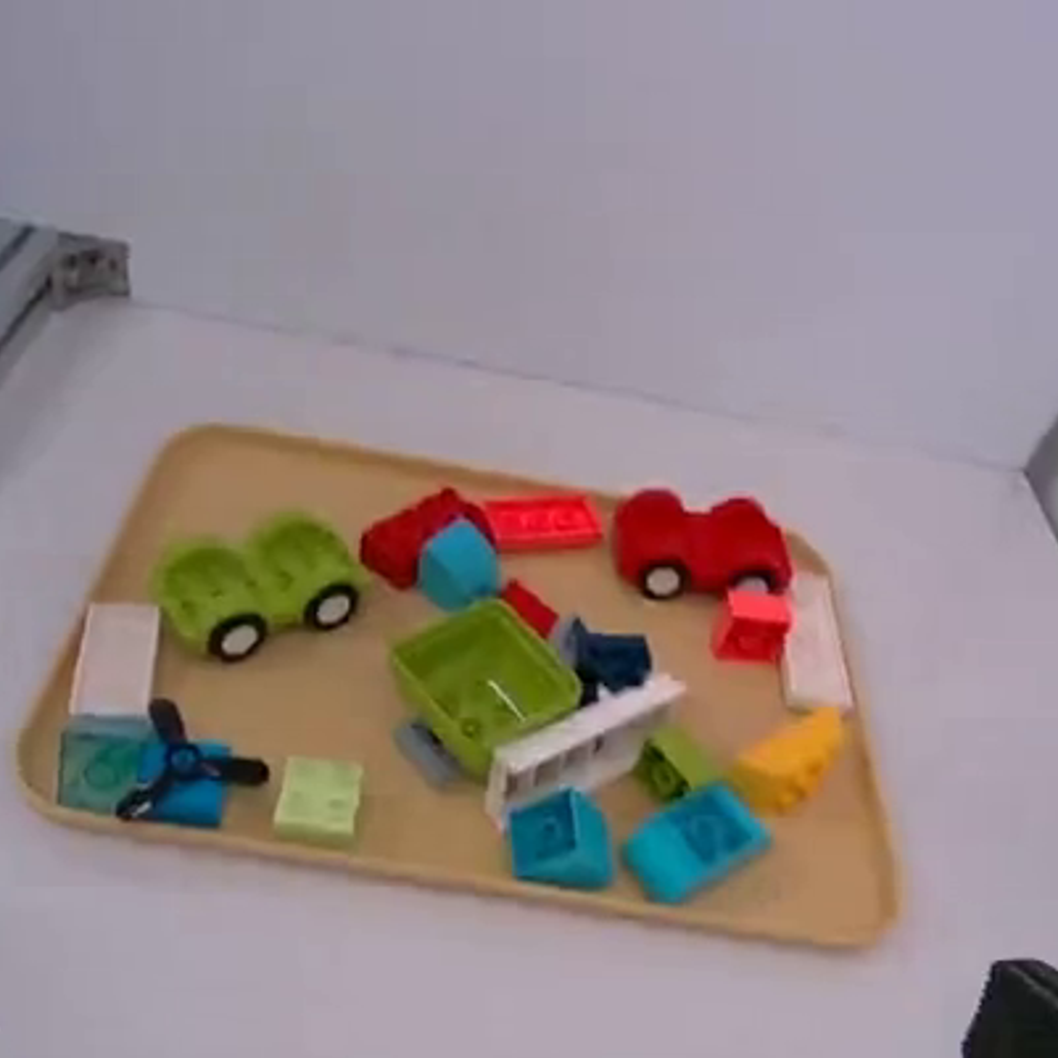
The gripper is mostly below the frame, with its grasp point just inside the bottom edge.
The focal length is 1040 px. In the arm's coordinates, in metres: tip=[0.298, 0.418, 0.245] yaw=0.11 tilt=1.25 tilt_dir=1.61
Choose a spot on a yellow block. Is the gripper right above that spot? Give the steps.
Yellow block: at (777, 777)
Spot straight below the gripper: below the image
Error right in the image ≈ 0.175 m
Error up in the image ≈ 0.237 m
Image right, in the arm's axes = (cos(yaw), sin(yaw)) = (cos(0.11), sin(0.11)) = (0.994, 0.110)
Image up, in the arm's axes = (-sin(yaw), cos(yaw)) = (-0.110, 0.994)
Move = error right × image right + error up × image up = 0.175 × (0.994, 0.110) + 0.237 × (-0.110, 0.994) = (0.148, 0.255) m
Goal = tip + move = (0.298, 0.418) + (0.148, 0.255) = (0.446, 0.673) m
Length of the move = √(0.148² + 0.255²) = 0.295 m
Lined up (within 0.02 m)? 0.295 ≥ 0.02, so no
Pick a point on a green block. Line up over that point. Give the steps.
Green block: at (320, 790)
Spot straight below the gripper: below the image
Error right in the image ≈ -0.020 m
Error up in the image ≈ 0.213 m
Image right, in the arm's axes = (cos(yaw), sin(yaw)) = (cos(0.11), sin(0.11)) = (0.994, 0.110)
Image up, in the arm's axes = (-sin(yaw), cos(yaw)) = (-0.110, 0.994)
Move = error right × image right + error up × image up = -0.020 × (0.994, 0.110) + 0.213 × (-0.110, 0.994) = (-0.043, 0.210) m
Goal = tip + move = (0.298, 0.418) + (-0.043, 0.210) = (0.255, 0.628) m
Length of the move = √((-0.043)² + 0.210²) = 0.214 m
Lined up to begin with (within 0.02 m)? 0.214 ≥ 0.02, so no
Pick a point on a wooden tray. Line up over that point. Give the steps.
Wooden tray: at (312, 697)
Spot straight below the gripper: below the image
Error right in the image ≈ -0.029 m
Error up in the image ≈ 0.277 m
Image right, in the arm's axes = (cos(yaw), sin(yaw)) = (cos(0.11), sin(0.11)) = (0.994, 0.110)
Image up, in the arm's axes = (-sin(yaw), cos(yaw)) = (-0.110, 0.994)
Move = error right × image right + error up × image up = -0.029 × (0.994, 0.110) + 0.277 × (-0.110, 0.994) = (-0.059, 0.272) m
Goal = tip + move = (0.298, 0.418) + (-0.059, 0.272) = (0.239, 0.690) m
Length of the move = √((-0.059)² + 0.272²) = 0.278 m
Lined up to begin with (within 0.02 m)? 0.278 ≥ 0.02, so no
